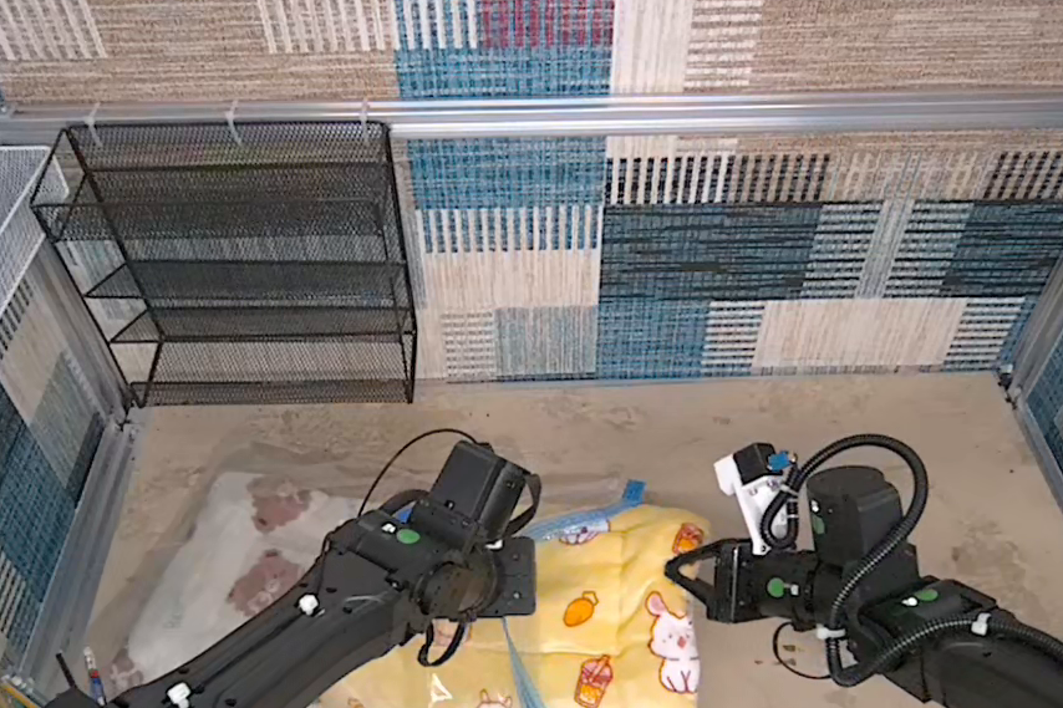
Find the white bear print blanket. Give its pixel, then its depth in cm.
(253, 529), 103.9 cm
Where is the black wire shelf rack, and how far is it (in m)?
(217, 269), 1.125 m
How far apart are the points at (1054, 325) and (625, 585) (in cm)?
71.8
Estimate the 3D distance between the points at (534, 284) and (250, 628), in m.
0.71
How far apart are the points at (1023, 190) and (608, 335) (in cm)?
50.0
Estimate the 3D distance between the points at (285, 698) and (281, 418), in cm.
63.1
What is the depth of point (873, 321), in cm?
120.4
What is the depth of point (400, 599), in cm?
58.4
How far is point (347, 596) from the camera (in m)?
0.57
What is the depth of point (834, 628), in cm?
67.8
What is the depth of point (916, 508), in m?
0.68
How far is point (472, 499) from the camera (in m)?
0.67
